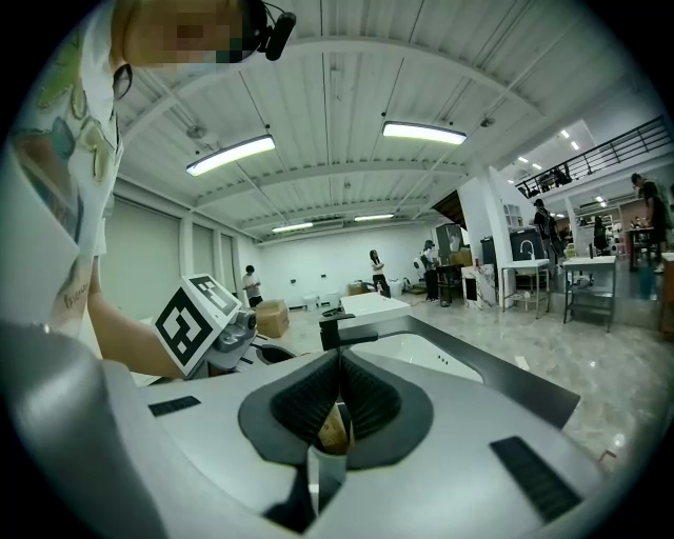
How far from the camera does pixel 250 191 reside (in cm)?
254.9

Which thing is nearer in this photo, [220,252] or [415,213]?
[220,252]

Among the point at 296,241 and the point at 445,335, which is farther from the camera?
the point at 296,241

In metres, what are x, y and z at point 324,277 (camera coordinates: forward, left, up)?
(4.885, 0.456, -0.159)

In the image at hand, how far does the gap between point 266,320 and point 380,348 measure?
3029 millimetres

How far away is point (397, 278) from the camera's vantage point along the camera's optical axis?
4930 millimetres

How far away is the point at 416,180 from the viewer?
3.350 meters

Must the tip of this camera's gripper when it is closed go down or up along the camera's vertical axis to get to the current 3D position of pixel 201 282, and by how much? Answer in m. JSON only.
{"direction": "up", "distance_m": 0.042}

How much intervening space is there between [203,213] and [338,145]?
125.93 inches

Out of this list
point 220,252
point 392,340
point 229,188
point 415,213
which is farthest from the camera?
point 415,213

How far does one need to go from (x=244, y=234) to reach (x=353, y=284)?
3.824m

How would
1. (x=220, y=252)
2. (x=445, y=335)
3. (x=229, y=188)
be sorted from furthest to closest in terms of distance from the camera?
(x=220, y=252) > (x=229, y=188) > (x=445, y=335)

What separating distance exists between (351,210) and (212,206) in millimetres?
3529

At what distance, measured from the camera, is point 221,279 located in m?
3.497

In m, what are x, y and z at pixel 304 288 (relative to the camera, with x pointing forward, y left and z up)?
(4.876, 1.083, -0.521)

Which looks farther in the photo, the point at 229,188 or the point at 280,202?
the point at 280,202

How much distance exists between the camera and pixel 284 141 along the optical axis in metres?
1.829

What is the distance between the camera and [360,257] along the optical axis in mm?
4917

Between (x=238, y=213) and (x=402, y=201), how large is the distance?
14.482 feet

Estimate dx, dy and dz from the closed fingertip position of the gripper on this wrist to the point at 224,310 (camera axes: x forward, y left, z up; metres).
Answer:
(0.034, 0.111, 0.014)

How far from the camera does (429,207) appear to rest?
4.468 m

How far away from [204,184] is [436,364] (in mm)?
3828

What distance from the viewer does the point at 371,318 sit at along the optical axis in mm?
1829

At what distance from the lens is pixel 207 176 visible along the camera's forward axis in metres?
2.017

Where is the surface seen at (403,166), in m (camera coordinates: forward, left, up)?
(2.607, -1.228, 2.022)

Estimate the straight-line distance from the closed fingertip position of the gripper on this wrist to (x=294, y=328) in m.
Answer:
3.804

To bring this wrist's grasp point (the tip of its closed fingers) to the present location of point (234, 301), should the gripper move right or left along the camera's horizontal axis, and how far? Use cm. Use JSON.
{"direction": "left", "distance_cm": 12.7}
